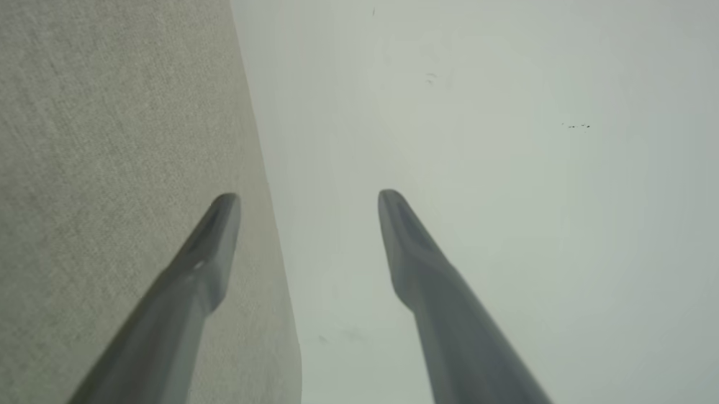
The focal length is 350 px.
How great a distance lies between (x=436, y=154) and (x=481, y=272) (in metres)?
0.330

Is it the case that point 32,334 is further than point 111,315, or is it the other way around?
point 111,315

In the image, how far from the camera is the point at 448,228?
2.513 feet

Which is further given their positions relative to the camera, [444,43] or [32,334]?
[444,43]

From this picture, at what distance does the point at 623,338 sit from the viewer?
2.799 ft

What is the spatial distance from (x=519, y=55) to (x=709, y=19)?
0.275 meters

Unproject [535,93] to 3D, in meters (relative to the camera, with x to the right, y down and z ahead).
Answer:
(0.287, -0.180, 0.592)

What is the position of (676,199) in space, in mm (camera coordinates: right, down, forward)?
(605, -5, 709)

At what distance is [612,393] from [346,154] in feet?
2.877

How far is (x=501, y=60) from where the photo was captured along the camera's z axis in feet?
1.837

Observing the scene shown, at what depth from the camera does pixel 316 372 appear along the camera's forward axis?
110.9 centimetres

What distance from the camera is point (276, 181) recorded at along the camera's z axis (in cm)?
69.2

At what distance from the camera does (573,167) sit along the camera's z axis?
0.675m

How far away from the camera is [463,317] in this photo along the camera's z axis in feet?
0.233

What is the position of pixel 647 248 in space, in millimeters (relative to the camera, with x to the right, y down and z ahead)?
(577, 92, 751)

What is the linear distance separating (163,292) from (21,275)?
3.85 inches

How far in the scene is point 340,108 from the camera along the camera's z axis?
0.608 m

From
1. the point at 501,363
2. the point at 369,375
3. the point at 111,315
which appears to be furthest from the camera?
the point at 369,375

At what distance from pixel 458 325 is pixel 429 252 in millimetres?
19

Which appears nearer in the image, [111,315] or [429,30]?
[111,315]

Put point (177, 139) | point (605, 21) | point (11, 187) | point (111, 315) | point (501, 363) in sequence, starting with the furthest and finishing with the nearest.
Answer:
point (605, 21)
point (177, 139)
point (111, 315)
point (11, 187)
point (501, 363)

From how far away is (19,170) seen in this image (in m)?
0.113

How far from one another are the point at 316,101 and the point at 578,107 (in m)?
0.439
